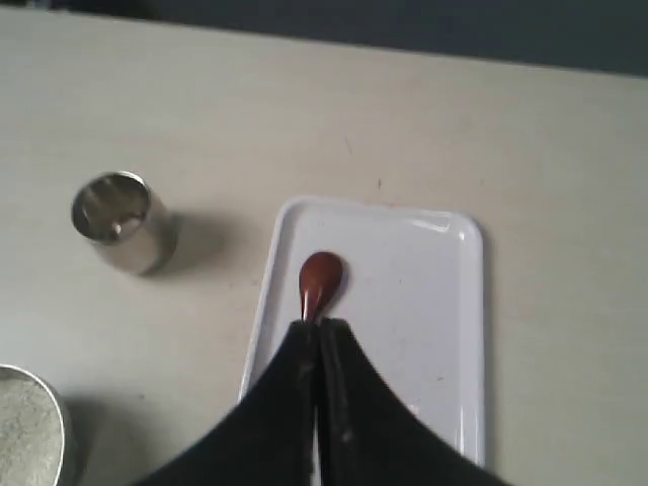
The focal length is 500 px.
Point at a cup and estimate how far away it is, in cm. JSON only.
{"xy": [119, 215], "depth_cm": 46.8}
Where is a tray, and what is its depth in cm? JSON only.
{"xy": [410, 303], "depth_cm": 44.9}
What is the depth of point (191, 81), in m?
0.580
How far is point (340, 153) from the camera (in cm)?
52.7
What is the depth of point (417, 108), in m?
0.545
